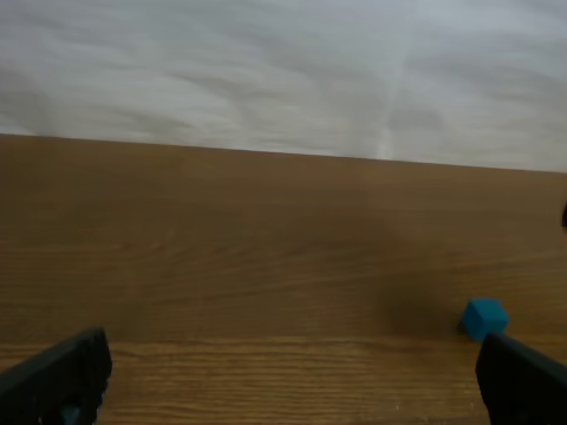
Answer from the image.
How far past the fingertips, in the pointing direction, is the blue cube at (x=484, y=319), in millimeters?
~197 millimeters

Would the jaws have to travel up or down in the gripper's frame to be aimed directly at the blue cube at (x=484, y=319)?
down

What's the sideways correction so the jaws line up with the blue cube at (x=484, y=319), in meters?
0.16 meters right

